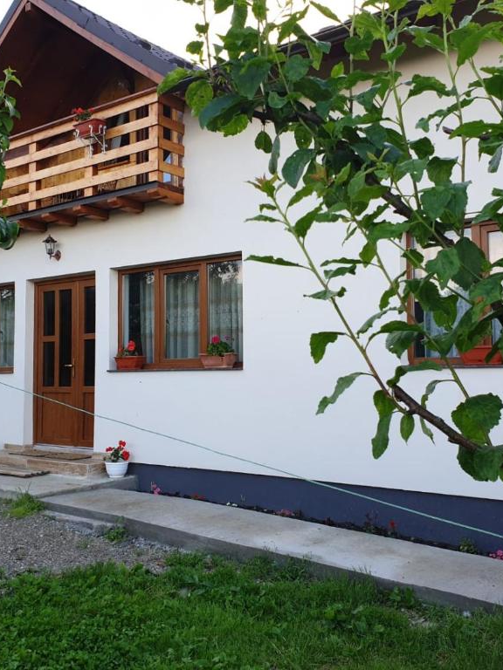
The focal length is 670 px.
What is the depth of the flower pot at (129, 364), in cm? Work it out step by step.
Opposite edges: (115, 363), (144, 362)
True size ≈ 34.4 cm
Apparent size = √((144 − 115)² + (363 − 362)²) = 29 px
Depth = focal length × true size / apparent size = 670 × 34.4 / 29 = 794.8 cm
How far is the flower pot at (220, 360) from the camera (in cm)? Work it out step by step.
Opposite edges: (200, 362), (236, 360)
True size ≈ 37.2 cm
Apparent size = √((236 − 200)² + (362 − 360)²) = 36 px
Depth = focal length × true size / apparent size = 670 × 37.2 / 36 = 692.3 cm
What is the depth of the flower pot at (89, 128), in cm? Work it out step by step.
Opposite edges: (74, 129), (105, 124)
True size ≈ 36.8 cm
Apparent size = √((105 − 74)² + (129 − 124)²) = 31 px
Depth = focal length × true size / apparent size = 670 × 36.8 / 31 = 795.4 cm
